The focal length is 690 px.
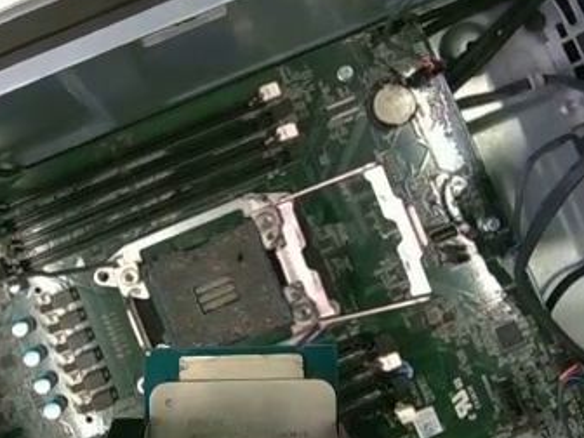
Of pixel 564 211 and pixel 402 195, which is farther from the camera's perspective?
pixel 564 211

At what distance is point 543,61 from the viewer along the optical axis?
36.8 centimetres

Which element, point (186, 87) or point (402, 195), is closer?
point (186, 87)

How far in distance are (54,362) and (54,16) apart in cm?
19.4

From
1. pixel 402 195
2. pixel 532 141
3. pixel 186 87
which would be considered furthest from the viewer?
pixel 532 141

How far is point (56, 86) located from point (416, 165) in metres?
0.18

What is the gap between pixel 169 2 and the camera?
184mm

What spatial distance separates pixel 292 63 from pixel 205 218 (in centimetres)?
8.7

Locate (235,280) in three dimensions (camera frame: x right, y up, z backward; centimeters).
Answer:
(-2.7, -2.9, -32.8)

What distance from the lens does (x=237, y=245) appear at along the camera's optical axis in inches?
12.91

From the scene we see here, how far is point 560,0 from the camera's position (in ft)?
1.12

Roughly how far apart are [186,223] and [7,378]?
11.3cm

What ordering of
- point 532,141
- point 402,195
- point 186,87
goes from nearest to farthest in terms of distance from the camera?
point 186,87 → point 402,195 → point 532,141

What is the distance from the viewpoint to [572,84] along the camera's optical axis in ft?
1.16

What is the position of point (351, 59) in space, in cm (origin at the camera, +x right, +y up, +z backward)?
(2.9, 7.8, -34.1)

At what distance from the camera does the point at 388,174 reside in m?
0.34

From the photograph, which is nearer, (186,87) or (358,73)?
(186,87)

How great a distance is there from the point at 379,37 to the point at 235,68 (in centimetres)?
7.4

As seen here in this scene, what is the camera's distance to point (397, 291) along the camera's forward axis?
340 mm

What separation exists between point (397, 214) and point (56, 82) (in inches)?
7.03

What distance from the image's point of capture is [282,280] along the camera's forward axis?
1.080 ft

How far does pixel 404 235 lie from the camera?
1.116 feet

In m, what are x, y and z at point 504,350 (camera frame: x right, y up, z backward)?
(0.100, -0.062, -0.345)
